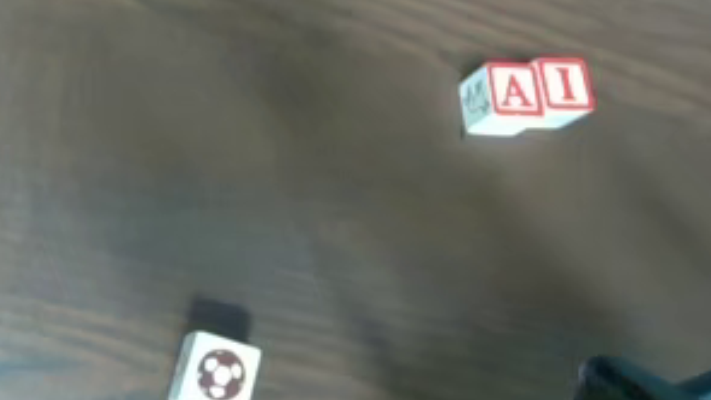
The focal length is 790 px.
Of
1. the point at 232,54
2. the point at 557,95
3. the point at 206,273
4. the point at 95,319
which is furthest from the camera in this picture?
the point at 557,95

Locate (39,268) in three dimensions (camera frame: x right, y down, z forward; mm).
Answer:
(-144, 32, 344)

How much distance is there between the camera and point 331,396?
0.382 m

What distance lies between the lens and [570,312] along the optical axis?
1.446 feet

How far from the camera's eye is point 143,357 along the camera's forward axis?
35.3 cm

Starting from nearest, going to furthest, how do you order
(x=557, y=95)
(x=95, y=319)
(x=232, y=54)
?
(x=95, y=319)
(x=232, y=54)
(x=557, y=95)

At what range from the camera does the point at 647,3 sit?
1.690 feet

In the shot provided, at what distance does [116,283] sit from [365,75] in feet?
0.569

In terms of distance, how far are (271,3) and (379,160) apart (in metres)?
0.103

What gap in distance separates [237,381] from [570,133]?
243 millimetres

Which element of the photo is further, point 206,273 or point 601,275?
point 601,275

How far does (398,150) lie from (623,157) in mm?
137

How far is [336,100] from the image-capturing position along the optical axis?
42.0cm

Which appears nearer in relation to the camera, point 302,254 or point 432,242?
point 302,254

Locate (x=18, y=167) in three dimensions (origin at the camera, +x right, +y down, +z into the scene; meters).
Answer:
(-0.159, -0.014, 0.349)

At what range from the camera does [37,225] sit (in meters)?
0.348

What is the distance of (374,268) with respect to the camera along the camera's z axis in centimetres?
40.6

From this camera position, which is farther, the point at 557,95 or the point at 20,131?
the point at 557,95

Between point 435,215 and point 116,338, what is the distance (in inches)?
6.87

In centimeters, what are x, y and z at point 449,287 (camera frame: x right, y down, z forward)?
(4.5, 4.3, 41.9)

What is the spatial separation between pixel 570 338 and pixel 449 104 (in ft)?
0.442

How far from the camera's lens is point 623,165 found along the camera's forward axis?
18.77 inches

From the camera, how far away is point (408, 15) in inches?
17.72
